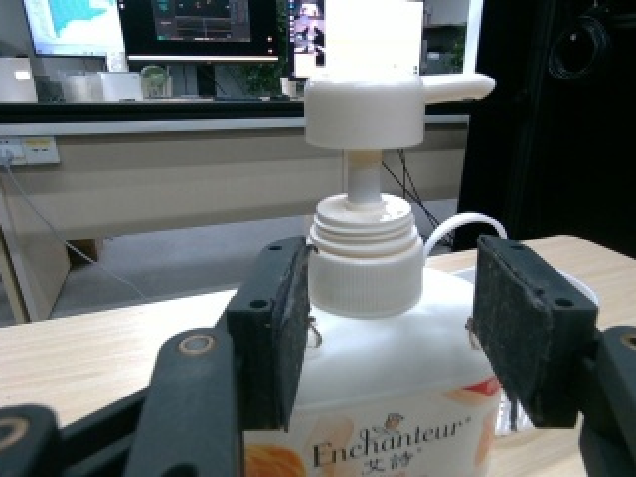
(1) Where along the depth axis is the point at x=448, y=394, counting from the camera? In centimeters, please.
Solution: The camera is separated from the point at x=448, y=394 by 12.1 centimeters.
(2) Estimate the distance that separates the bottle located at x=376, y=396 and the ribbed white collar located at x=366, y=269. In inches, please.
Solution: The 3D distance between the bottle located at x=376, y=396 and the ribbed white collar located at x=366, y=269 comes to 1.4 inches.
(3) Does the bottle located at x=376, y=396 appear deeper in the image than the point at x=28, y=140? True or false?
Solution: False.
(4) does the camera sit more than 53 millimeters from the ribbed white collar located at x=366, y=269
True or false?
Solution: True.
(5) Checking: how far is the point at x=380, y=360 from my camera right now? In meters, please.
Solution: From the lens, the point at x=380, y=360 is about 0.117 meters away.
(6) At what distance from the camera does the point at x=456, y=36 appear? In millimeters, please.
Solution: The point at x=456, y=36 sits 5158 millimeters from the camera.
